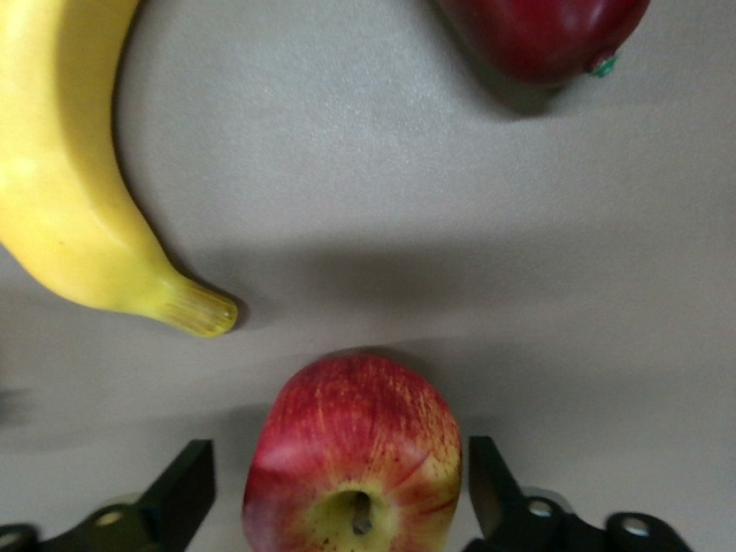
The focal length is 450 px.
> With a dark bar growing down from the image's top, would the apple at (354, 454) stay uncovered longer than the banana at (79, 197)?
yes
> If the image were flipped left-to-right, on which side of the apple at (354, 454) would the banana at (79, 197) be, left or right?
right
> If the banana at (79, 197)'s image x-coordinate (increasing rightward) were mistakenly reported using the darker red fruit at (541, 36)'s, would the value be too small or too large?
too large
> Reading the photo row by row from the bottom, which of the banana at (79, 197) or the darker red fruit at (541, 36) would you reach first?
the banana
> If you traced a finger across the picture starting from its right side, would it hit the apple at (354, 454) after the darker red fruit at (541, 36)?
yes
